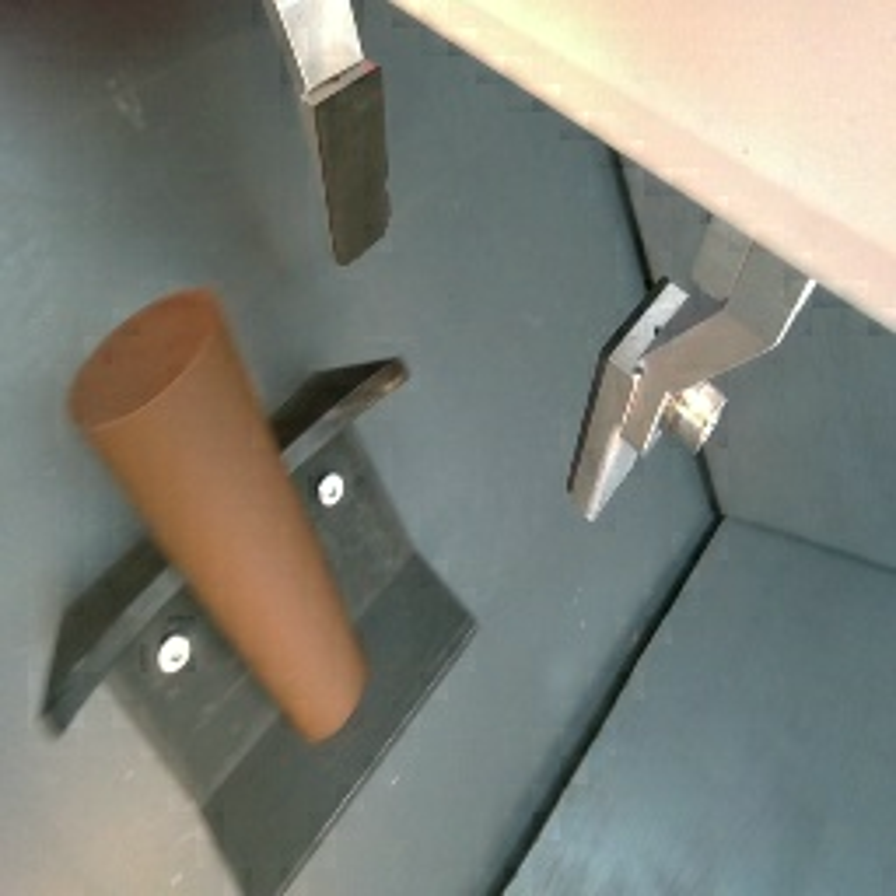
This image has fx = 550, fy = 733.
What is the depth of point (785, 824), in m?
0.310
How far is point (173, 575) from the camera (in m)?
0.157
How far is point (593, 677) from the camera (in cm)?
33.7
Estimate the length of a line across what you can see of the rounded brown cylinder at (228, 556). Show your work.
Physical size ≈ 14.2 cm
Edges: (129, 320), (302, 733)
Size in the image = √((302 - 129)² + (733 - 320)²) = 448 px
